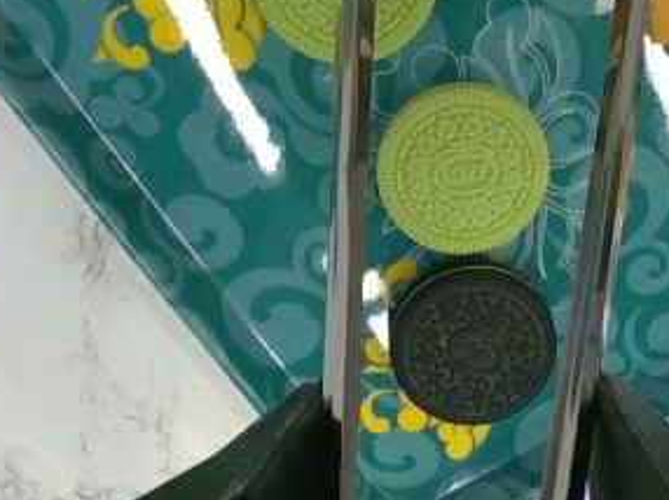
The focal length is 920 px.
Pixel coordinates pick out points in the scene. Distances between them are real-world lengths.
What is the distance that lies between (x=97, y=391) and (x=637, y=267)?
0.512 feet

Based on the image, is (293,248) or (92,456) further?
(92,456)

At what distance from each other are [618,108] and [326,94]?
0.10 meters

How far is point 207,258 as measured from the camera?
0.820 ft

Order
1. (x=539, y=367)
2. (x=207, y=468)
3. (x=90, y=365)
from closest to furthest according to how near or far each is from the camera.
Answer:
(x=207, y=468)
(x=539, y=367)
(x=90, y=365)

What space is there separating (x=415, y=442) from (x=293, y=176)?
3.46 inches

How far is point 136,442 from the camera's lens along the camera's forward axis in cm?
27.4

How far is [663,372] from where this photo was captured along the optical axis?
26.0cm

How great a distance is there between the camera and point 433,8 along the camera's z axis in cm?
22.5

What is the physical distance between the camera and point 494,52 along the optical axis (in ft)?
0.75

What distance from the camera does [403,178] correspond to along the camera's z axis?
233 millimetres

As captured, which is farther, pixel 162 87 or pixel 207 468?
pixel 162 87

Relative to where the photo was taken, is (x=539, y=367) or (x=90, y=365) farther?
(x=90, y=365)

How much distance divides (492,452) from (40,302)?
5.29 inches

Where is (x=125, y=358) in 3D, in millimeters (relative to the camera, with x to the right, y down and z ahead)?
(-57, 31, 265)

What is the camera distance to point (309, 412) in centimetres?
12.9

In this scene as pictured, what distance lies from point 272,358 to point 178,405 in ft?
0.11

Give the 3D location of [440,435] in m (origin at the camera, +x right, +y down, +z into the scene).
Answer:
(0.032, 0.055, 0.269)

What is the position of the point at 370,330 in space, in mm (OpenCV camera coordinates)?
(10, 22, 254)

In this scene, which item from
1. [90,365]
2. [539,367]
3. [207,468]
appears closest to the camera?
[207,468]

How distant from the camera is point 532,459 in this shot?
0.27m

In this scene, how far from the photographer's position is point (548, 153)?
0.765ft
